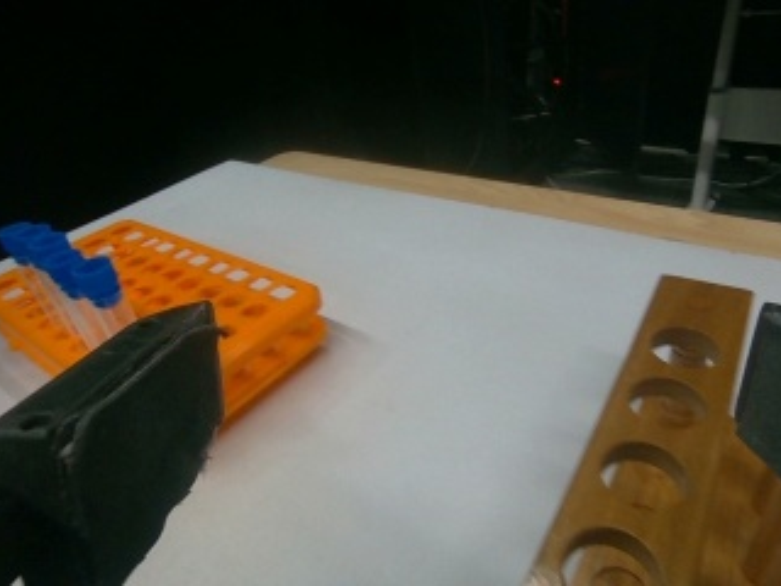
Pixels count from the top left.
the orange rack camera distance: 14.2 in
the blue cap @ [96, 274] distance to camera: 8.8 in
the blue cap @ [96, 274] tip-to-tip length: 0.9 in
